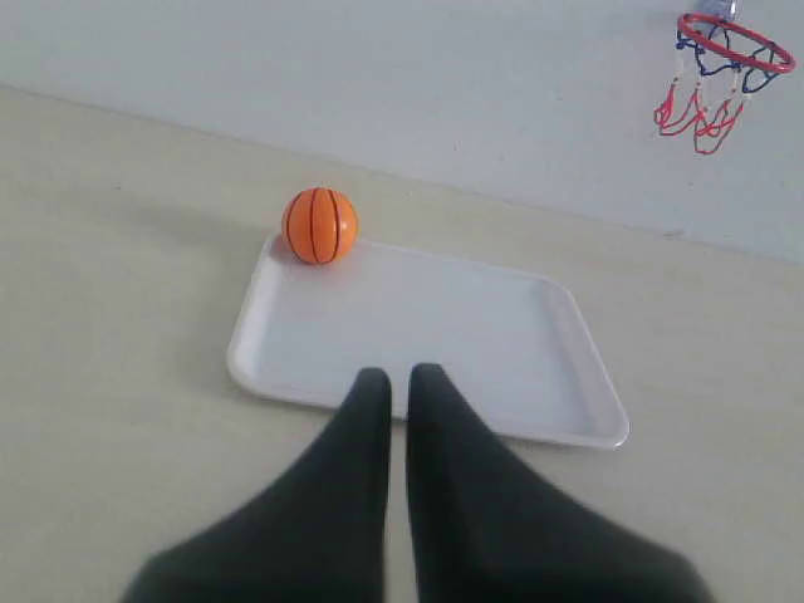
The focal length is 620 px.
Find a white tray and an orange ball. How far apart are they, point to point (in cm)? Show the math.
White tray: at (427, 332), depth ~ 45.4 cm
Orange ball: at (320, 225), depth ~ 47.1 cm
Difference across the image ~ 11.4 cm
Depth difference = 47.1 - 45.4 = 1.7 cm
Straight-line distance = sqrt(difference across the image**2 + depth difference**2) = sqrt(11.4**2 + 1.7**2) = 11.5 cm
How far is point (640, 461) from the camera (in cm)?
39.2
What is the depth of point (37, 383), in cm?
33.7
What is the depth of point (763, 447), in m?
0.432
